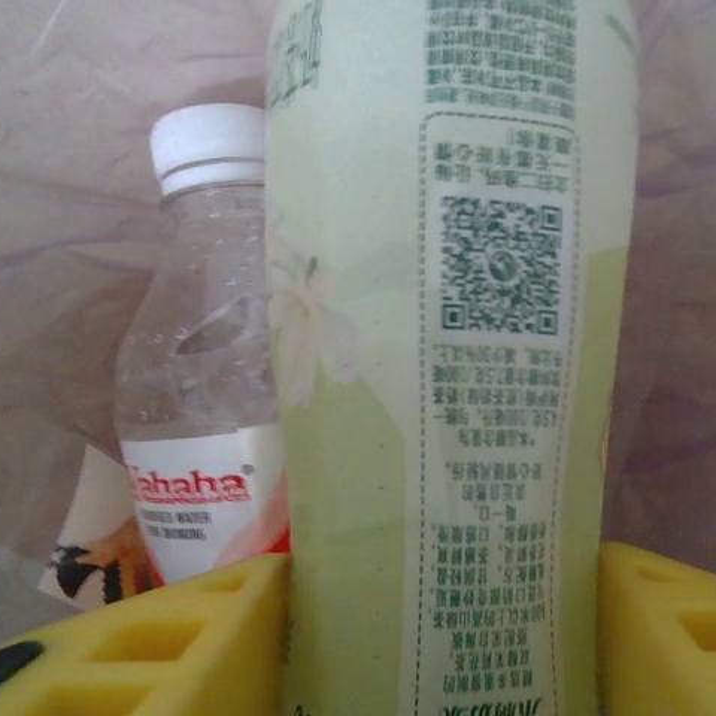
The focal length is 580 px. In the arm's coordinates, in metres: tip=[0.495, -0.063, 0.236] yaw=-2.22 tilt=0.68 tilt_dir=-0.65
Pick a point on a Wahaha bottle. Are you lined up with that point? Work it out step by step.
Wahaha bottle: pixel (197, 425)
Where the gripper would land if it went straight down: (439, 579)
Gap right in the image ~ -0.050 m
Gap up in the image ~ 0.028 m
Image right, in the arm's axes = (cos(yaw), sin(yaw)) = (cos(-2.22), sin(-2.22)) = (-0.605, -0.797)
Image up, in the arm's axes = (-sin(yaw), cos(yaw)) = (0.797, -0.605)
Move = gap right * image right + gap up * image up = -0.050 * (-0.605, -0.797) + 0.028 * (0.797, -0.605) = (0.053, 0.023) m
New position = tip + move = (0.495, -0.063) + (0.053, 0.023) = (0.548, -0.040) m
Distance to move = sqrt(0.053**2 + 0.023**2) = 0.058 m
Lined up (within 0.02 m)? 0.058 >= 0.02, so no
